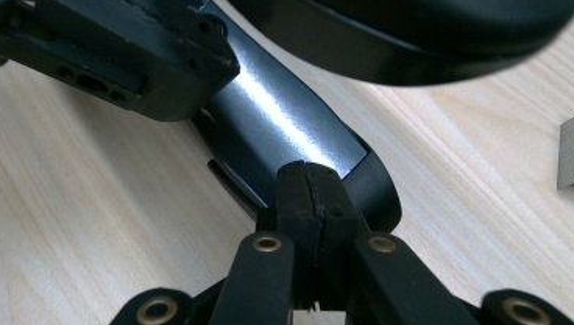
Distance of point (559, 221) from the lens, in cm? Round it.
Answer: 14 cm
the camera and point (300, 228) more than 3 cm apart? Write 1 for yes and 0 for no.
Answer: 1
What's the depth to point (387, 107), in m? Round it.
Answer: 0.15 m
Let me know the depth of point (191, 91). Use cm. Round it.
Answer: 8 cm
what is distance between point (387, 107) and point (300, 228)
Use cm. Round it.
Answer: 10 cm
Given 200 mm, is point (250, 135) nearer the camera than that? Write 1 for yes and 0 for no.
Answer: 1
